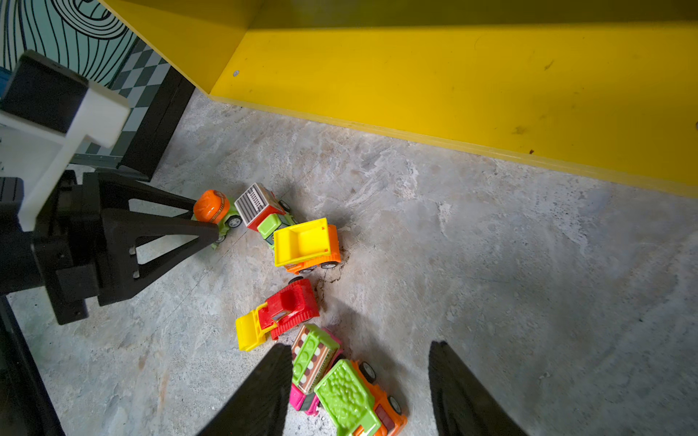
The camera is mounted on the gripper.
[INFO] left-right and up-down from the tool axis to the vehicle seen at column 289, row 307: 46 mm to the left and 41 mm down
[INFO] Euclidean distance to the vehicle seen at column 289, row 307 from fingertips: 87 mm
